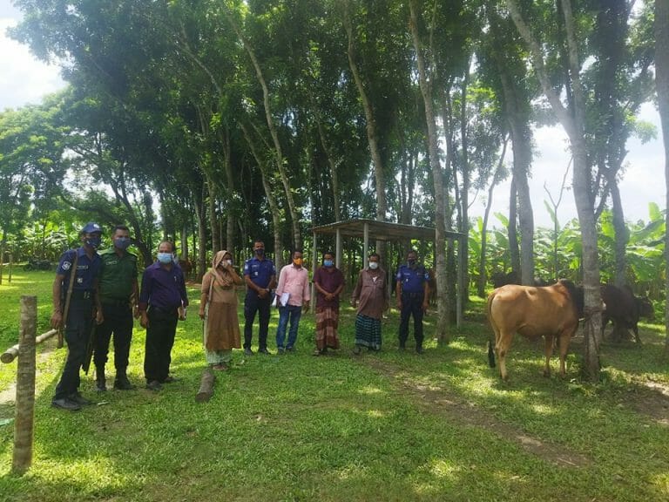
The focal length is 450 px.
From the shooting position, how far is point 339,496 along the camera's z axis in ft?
10.4

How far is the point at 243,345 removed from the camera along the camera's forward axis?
336 inches

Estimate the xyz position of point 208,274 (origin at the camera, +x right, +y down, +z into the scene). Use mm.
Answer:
(-1866, 342, 6613)

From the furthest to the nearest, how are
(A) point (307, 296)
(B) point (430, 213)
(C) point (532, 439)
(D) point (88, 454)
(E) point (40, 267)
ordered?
(E) point (40, 267), (B) point (430, 213), (A) point (307, 296), (C) point (532, 439), (D) point (88, 454)

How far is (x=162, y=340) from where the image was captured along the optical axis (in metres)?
5.72

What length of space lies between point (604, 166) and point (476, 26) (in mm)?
4804

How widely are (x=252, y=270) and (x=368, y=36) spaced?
8.89m

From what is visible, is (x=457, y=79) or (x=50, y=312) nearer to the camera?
(x=50, y=312)

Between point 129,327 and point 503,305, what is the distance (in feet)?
16.9

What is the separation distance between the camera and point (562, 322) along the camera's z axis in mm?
6855

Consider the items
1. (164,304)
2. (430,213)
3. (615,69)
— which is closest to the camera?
(164,304)

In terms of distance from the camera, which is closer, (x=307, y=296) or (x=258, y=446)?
(x=258, y=446)

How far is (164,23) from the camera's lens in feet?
47.8

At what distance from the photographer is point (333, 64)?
1516 centimetres

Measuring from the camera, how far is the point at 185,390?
5.63 m

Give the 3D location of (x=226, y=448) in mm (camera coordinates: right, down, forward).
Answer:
(-952, 1732, 3916)

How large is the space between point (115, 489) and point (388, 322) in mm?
9972

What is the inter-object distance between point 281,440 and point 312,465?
0.61 metres

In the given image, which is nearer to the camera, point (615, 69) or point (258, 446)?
point (258, 446)

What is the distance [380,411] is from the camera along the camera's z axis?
16.4 ft

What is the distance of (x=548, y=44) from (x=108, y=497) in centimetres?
1271

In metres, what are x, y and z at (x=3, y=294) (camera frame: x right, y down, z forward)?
(-12.22, 1.59, 16.48)

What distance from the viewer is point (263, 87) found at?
522 inches
